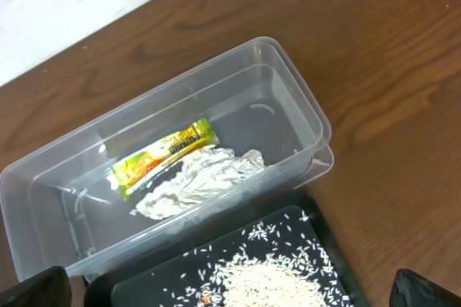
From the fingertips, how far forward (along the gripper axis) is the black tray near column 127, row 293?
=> About 0.21 metres.
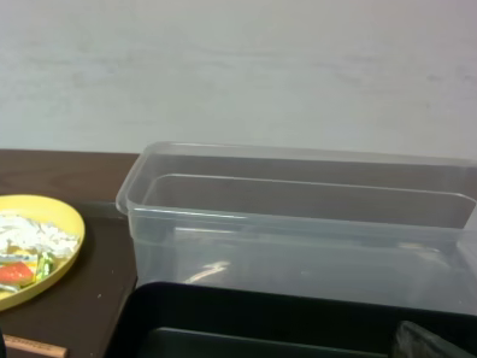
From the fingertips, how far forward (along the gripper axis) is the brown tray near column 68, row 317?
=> About 0.18 metres.
